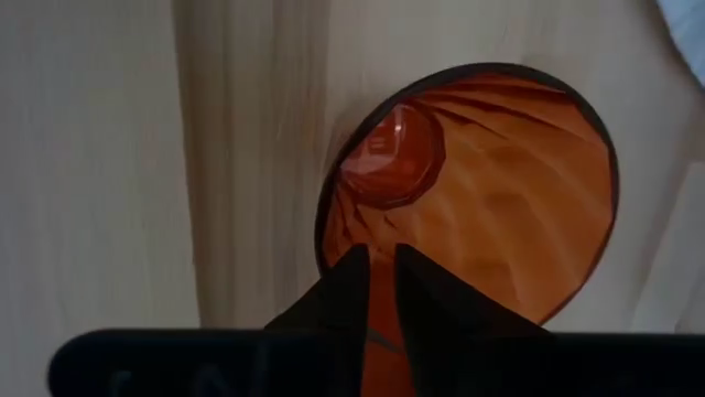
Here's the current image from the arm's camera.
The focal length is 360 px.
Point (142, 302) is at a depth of 15.8 centimetres.
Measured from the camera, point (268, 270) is 21.2 centimetres away.
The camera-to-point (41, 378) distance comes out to 16.0 centimetres.
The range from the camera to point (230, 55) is 17.2 centimetres.
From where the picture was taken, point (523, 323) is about 6.2 centimetres away.
